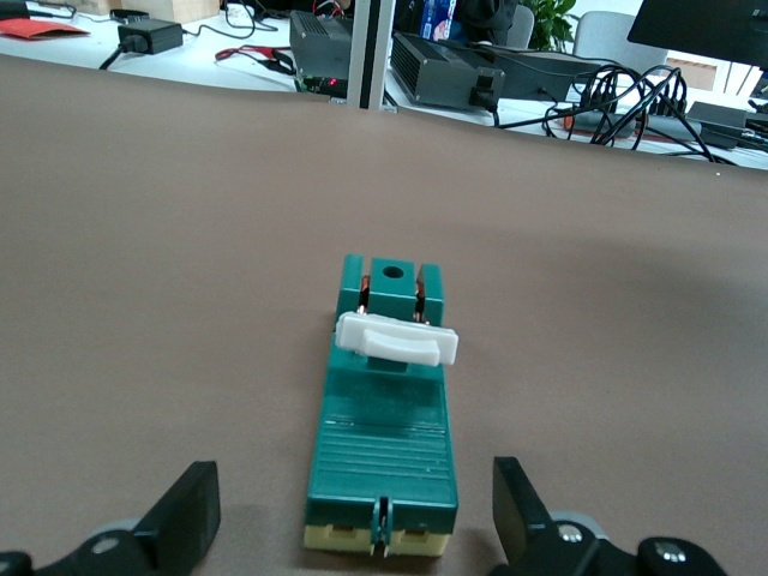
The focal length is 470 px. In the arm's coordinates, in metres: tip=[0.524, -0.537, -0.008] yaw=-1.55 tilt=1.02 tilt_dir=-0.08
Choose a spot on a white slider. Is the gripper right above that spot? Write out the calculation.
White slider: at (379, 336)
Going straight down, the gripper lands at: (358, 469)
Offset right in the image ≈ 0.000 m
Offset up in the image ≈ 0.009 m
Image right, in the arm's axes = (cos(yaw), sin(yaw)) = (cos(-1.55), sin(-1.55)) = (0.021, -1.000)
Image up, in the arm's axes = (-sin(yaw), cos(yaw)) = (1.000, 0.021)
Move = offset right * image right + offset up * image up = 0.000 * (0.021, -1.000) + 0.009 * (1.000, 0.021) = (0.009, 0.000) m
Goal = tip + move = (0.524, -0.537) + (0.009, 0.000) = (0.533, -0.537) m
Distance to move = sqrt(0.009^2 + 0.000^2) = 0.009 m
Lined up (within 0.02 m)? 0.009 < 0.02, so yes
